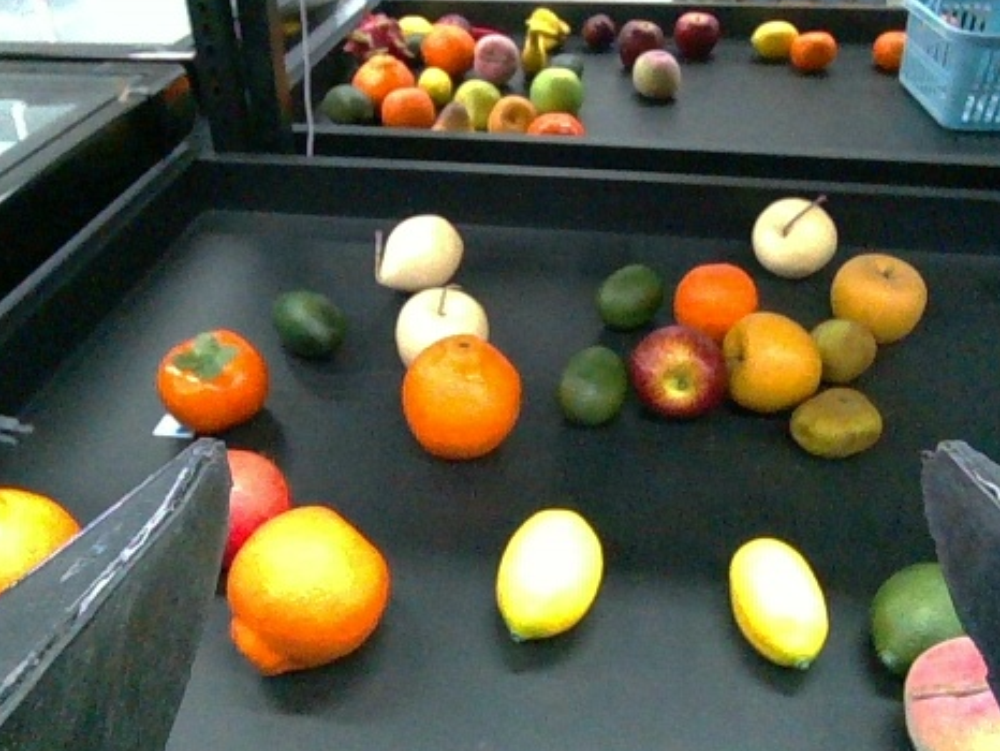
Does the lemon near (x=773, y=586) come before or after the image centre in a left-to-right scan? after
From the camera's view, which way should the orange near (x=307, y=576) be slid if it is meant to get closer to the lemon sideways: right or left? right
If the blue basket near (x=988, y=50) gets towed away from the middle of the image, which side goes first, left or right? right
